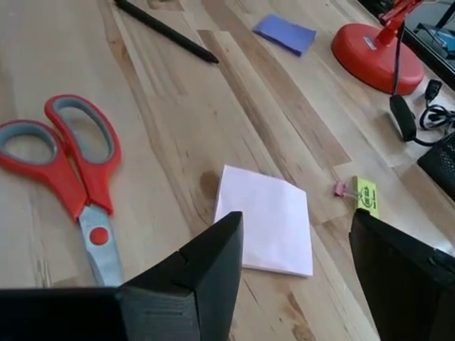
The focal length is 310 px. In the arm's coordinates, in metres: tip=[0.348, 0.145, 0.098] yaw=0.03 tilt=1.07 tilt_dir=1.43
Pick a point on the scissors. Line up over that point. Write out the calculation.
Scissors: pixel (82, 193)
Where the gripper would land: (236, 308)
Error right in the image ≈ -0.108 m
Error up in the image ≈ 0.058 m
Image right, in the arm's axes = (cos(yaw), sin(yaw)) = (cos(0.03), sin(0.03)) = (1.000, 0.030)
Image up, in the arm's axes = (-sin(yaw), cos(yaw)) = (-0.030, 1.000)
Move = error right * image right + error up * image up = -0.108 * (1.000, 0.030) + 0.058 * (-0.030, 1.000) = (-0.110, 0.055) m
Goal = tip + move = (0.348, 0.145) + (-0.110, 0.055) = (0.238, 0.200) m
Distance to move = sqrt((-0.110)^2 + 0.055^2) = 0.123 m
Already lined up (within 0.02 m)? 0.123 >= 0.02, so no
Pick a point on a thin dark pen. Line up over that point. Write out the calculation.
Thin dark pen: pixel (153, 23)
Where the gripper would land: (236, 308)
Error right in the image ≈ -0.119 m
Error up in the image ≈ 0.292 m
Image right, in the arm's axes = (cos(yaw), sin(yaw)) = (cos(0.03), sin(0.03)) = (1.000, 0.030)
Image up, in the arm's axes = (-sin(yaw), cos(yaw)) = (-0.030, 1.000)
Move = error right * image right + error up * image up = -0.119 * (1.000, 0.030) + 0.292 * (-0.030, 1.000) = (-0.128, 0.288) m
Goal = tip + move = (0.348, 0.145) + (-0.128, 0.288) = (0.220, 0.433) m
Distance to move = sqrt((-0.128)^2 + 0.288^2) = 0.315 m
Already lined up (within 0.02 m)? 0.315 >= 0.02, so no
